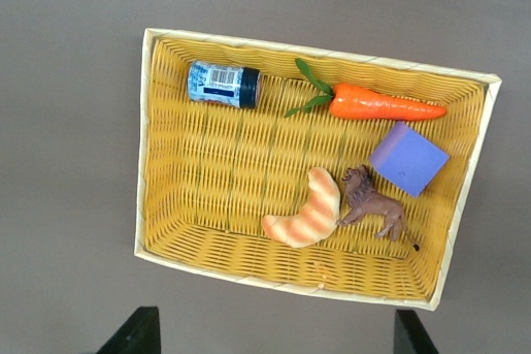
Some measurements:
Prompt: the yellow basket @ (172,214), width
Response: 38.2 cm

